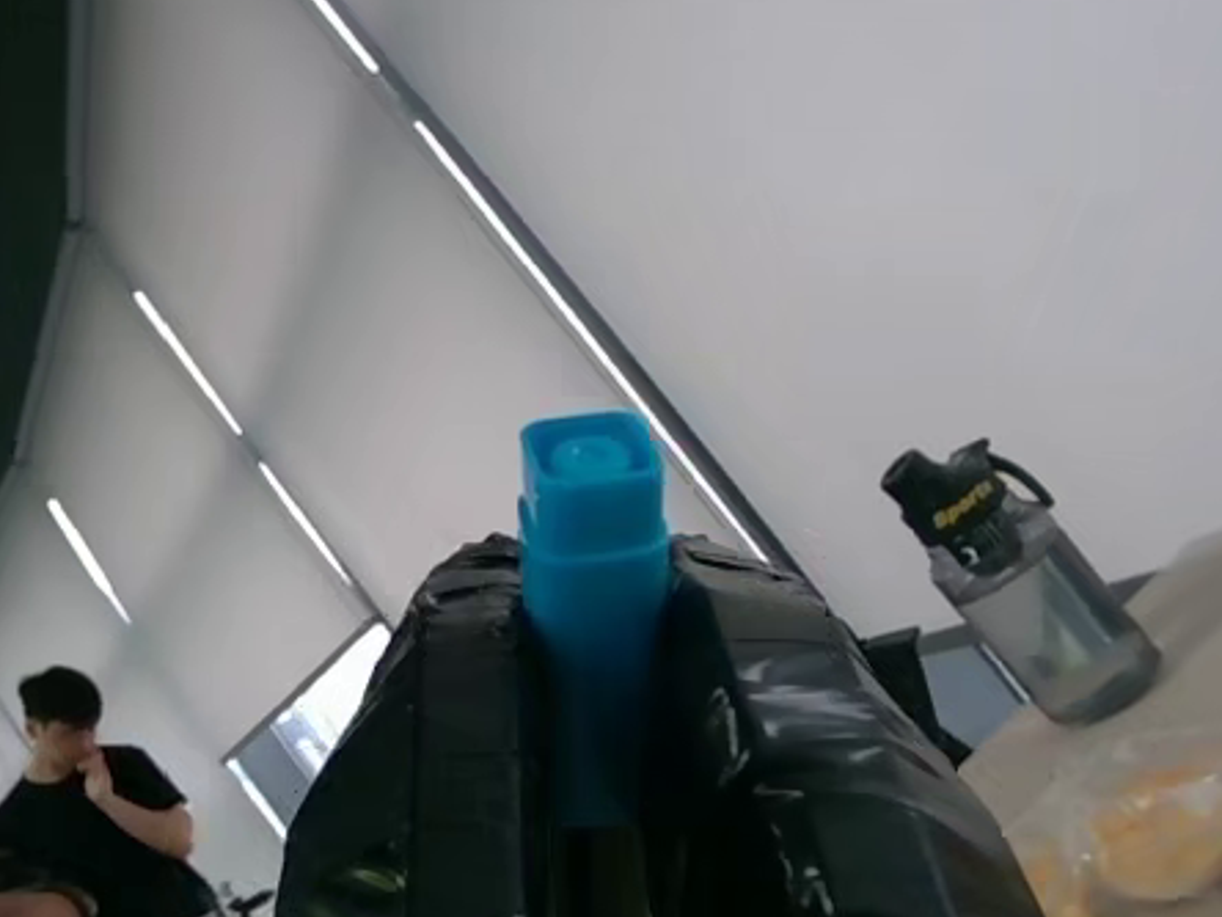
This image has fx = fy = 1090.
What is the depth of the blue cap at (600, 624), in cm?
8.4
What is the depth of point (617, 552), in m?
0.078
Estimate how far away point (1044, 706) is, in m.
0.676
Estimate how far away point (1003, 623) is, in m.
0.662
